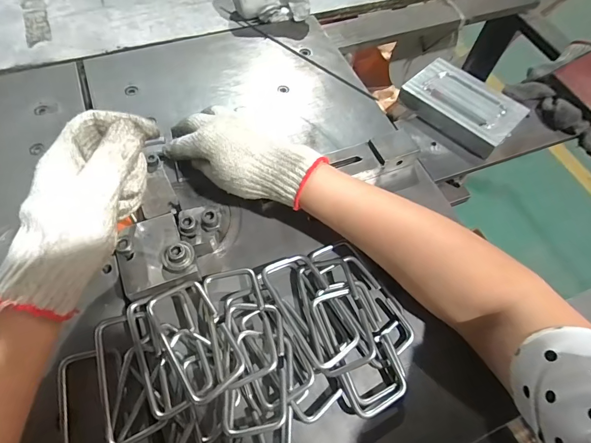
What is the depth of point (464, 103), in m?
0.470
